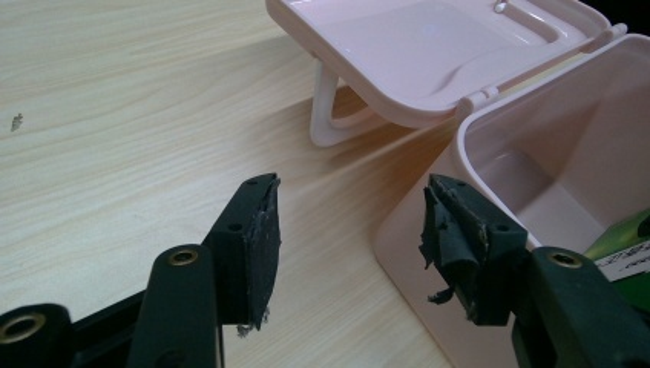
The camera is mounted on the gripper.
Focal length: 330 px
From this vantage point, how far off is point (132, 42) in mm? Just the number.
296
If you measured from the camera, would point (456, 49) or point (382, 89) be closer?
point (382, 89)
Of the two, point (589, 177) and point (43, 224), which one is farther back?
point (589, 177)
